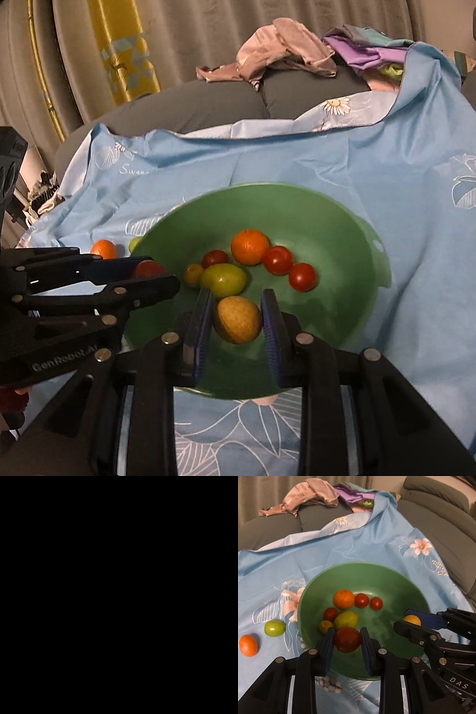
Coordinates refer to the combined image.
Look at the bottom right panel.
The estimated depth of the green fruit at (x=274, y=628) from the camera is 16 cm.
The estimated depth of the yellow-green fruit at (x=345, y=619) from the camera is 19 cm.
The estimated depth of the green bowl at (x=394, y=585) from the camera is 23 cm.
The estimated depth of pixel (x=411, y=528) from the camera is 49 cm.
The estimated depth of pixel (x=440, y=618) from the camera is 11 cm.
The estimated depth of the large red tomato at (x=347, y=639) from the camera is 10 cm.
